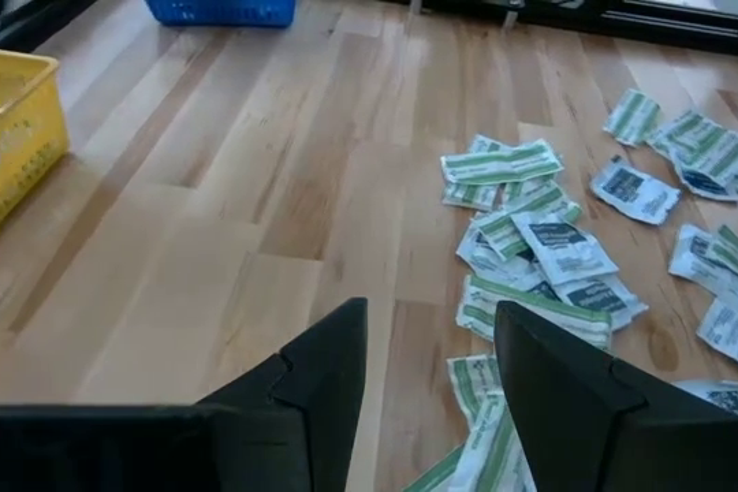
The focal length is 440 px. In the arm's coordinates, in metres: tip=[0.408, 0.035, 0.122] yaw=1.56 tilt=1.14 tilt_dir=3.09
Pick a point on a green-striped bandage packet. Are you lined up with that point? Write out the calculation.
Green-striped bandage packet: pixel (630, 123)
Where the gripper would land if lowered vertically: (394, 481)
Gap right in the image: about 0.204 m
Gap up in the image: about 0.292 m
Image right, in the arm's axes = (cos(yaw), sin(yaw)) = (cos(1.56), sin(1.56)) = (0.011, 1.000)
Image up, in the arm's axes = (-sin(yaw), cos(yaw)) = (-1.000, 0.011)
Move = gap right * image right + gap up * image up = 0.204 * (0.011, 1.000) + 0.292 * (-1.000, 0.011) = (-0.290, 0.207) m
New position = tip + move = (0.408, 0.035) + (-0.290, 0.207) = (0.118, 0.242) m
Distance to move = sqrt((-0.290)^2 + 0.207^2) = 0.356 m
Lined up (within 0.02 m)? 0.356 >= 0.02, so no
